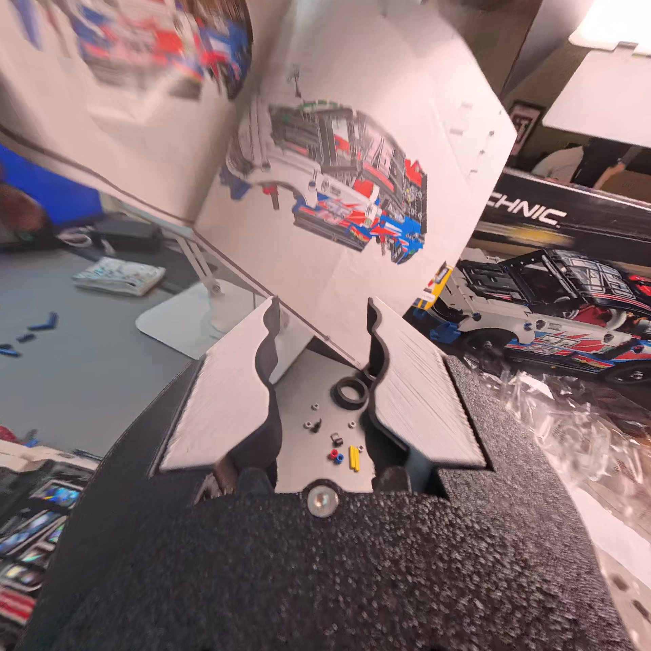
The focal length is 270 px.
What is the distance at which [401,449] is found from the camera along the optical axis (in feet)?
0.218

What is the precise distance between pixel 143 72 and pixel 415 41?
0.188 meters

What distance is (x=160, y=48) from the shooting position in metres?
0.178

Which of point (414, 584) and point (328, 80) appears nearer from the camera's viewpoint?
point (414, 584)

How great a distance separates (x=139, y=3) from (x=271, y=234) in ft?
0.487

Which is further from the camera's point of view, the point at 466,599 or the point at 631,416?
the point at 631,416

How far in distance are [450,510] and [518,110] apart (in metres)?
1.328

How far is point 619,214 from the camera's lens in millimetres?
262

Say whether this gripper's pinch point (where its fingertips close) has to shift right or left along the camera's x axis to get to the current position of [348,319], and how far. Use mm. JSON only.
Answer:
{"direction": "right", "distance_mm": 20}

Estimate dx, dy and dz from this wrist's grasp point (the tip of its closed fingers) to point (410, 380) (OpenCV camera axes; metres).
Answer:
(0.026, 0.031, -0.069)

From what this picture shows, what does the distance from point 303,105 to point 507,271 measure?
288 mm

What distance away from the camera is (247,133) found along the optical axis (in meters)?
0.224

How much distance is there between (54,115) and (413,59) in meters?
0.237

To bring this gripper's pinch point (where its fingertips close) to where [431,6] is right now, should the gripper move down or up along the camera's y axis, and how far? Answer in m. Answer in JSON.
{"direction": "up", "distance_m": 0.206}

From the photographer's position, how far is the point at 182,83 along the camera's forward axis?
7.65 inches

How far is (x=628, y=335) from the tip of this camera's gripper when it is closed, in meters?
0.363

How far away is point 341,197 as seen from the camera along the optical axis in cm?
22.0

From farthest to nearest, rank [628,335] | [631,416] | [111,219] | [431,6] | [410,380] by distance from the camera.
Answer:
[111,219] > [631,416] > [628,335] > [431,6] > [410,380]

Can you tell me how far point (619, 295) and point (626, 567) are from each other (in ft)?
0.798

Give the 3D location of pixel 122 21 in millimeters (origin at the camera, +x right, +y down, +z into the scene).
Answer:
(-120, -180, 162)

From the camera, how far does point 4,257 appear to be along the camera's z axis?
0.443 m

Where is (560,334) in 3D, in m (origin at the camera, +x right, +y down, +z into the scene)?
(0.288, 0.011, 0.334)

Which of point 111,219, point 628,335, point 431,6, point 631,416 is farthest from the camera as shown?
point 111,219

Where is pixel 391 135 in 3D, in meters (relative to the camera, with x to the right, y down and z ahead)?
(0.051, -0.147, 0.212)

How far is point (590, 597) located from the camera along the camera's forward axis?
0.044 metres

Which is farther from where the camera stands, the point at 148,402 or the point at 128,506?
the point at 148,402

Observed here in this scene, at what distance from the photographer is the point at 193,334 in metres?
0.382
